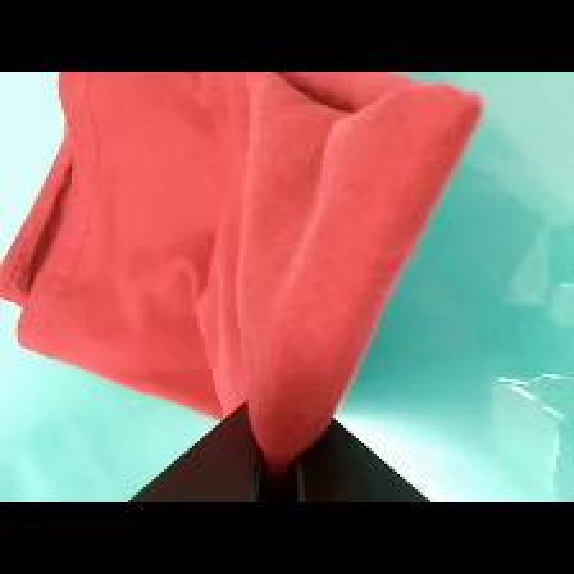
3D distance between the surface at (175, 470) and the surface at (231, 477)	1.1 cm
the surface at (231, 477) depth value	11.4 cm
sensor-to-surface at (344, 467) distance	12.0 cm
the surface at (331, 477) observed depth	11.9 cm
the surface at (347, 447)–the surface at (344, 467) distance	0.9 cm
